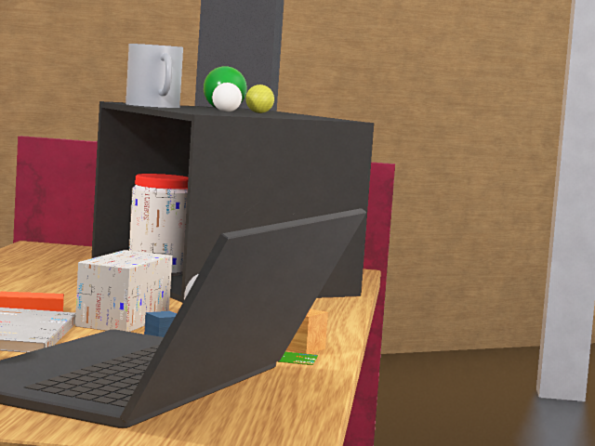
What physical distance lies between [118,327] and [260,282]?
1.255ft

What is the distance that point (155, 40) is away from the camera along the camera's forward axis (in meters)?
4.267

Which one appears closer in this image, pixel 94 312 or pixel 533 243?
pixel 94 312

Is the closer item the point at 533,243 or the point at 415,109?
the point at 415,109

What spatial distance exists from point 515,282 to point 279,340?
150.07 inches

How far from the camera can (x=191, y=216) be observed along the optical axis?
69.97 inches

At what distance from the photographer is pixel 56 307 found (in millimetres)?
1657

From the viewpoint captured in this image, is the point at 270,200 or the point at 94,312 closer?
the point at 94,312

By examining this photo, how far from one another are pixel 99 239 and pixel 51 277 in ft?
0.476

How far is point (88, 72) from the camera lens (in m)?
4.174

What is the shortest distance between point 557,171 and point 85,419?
3333 millimetres

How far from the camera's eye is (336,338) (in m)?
1.623

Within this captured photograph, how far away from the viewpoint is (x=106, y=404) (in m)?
1.196

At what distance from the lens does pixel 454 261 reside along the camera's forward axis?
4.956 metres

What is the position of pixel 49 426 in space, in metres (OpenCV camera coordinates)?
(-0.217, 0.178, 1.158)

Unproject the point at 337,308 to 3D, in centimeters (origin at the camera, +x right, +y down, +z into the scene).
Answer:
(5.5, 11.8, 183.5)

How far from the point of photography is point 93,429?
3.791ft
